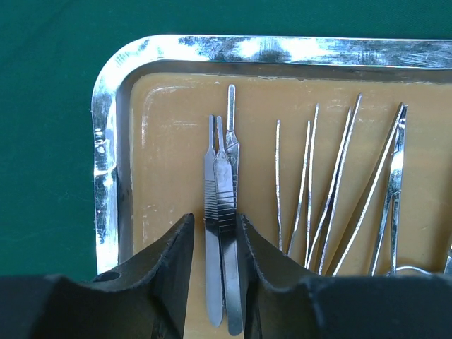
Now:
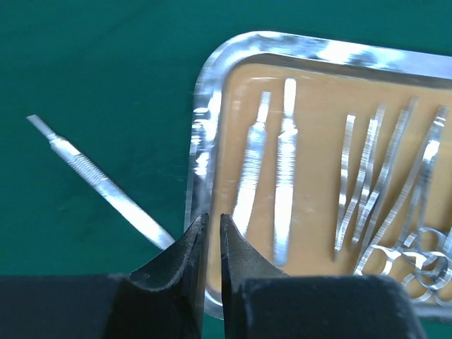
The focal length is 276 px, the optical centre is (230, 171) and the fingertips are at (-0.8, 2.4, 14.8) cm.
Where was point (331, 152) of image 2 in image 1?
[267, 171]
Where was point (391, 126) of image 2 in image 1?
[338, 134]
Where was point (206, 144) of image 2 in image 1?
[108, 166]
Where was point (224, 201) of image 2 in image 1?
[146, 228]
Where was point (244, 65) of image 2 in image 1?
[144, 76]
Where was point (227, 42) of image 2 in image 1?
[118, 51]
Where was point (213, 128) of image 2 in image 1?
[115, 147]
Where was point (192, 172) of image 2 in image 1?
[98, 198]
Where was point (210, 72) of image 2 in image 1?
[104, 86]
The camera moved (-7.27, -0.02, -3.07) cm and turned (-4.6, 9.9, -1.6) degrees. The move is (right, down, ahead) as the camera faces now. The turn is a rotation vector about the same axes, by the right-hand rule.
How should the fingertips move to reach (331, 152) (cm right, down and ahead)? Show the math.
Same point in image 1: (267, 171)
Lens distortion: small
With the camera's turn undone = (267, 171) rotated by (4.6, -9.9, 1.6) degrees = (219, 149)
Disparity in x = 219 - 331 = -112 px
Pixels from centre = 219 - 230 = -11 px
Depth = (focal length * move right - pixels from centre * move ahead) / disparity = (276 * (-7.27) - (-11) * (-3.07)) / (-112) = (-2006.52 - 33.77) / (-112) = -2040.29 / (-112) = 18.2 cm
Right of the camera = (x - centre x) * depth / focal length = (331 - 230) * 18.2 / 276 = 6.7 cm
Down from the camera = (y - centre y) * depth / focal length = (152 - 171) * 18.2 / 276 = -1.3 cm
Offset = (right, down, depth) - fingertips = (6.7, -1.3, 18.2) - (-0.8, 2.4, 14.8) = (7.5, -3.7, 3.4) cm
Between the fingers? no
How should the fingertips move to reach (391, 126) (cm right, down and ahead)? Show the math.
Same point in image 1: (338, 134)
Lens distortion: small
With the camera's turn undone = (338, 134) rotated by (4.6, -9.9, 1.6) degrees = (288, 116)
Disparity in x = 288 - 391 = -103 px
Pixels from centre = 288 - 230 = 58 px
Depth = (focal length * move right - pixels from centre * move ahead) / disparity = (276 * (-7.27) - 58 * (-3.07)) / (-103) = (-2006.52 - (-178.06)) / (-103) = -1828.46 / (-103) = 17.8 cm
Right of the camera = (x - centre x) * depth / focal length = (391 - 230) * 17.8 / 276 = 10.4 cm
Down from the camera = (y - centre y) * depth / focal length = (126 - 171) * 17.8 / 276 = -2.9 cm
Offset = (right, down, depth) - fingertips = (10.4, -2.9, 17.8) - (-0.8, 2.4, 14.8) = (11.2, -5.3, 3.0) cm
Between the fingers? no
